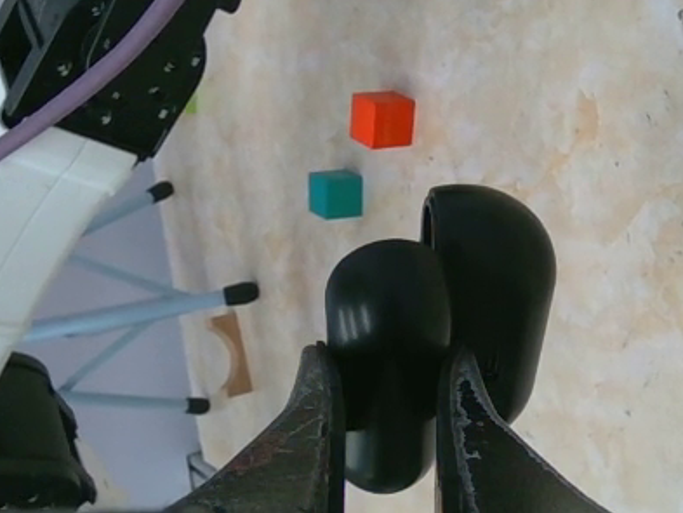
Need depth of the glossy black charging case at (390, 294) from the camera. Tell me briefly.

The camera sees the glossy black charging case at (390, 294) at a depth of 126 millimetres.

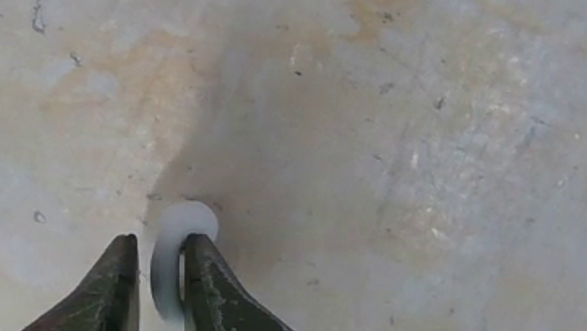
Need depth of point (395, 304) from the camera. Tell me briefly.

The camera sees point (395, 304) at a depth of 163 millimetres.

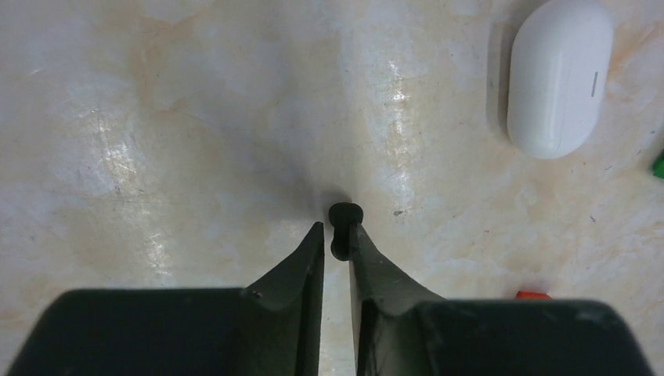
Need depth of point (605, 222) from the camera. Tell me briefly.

The camera sees point (605, 222) at a depth of 207 millimetres.

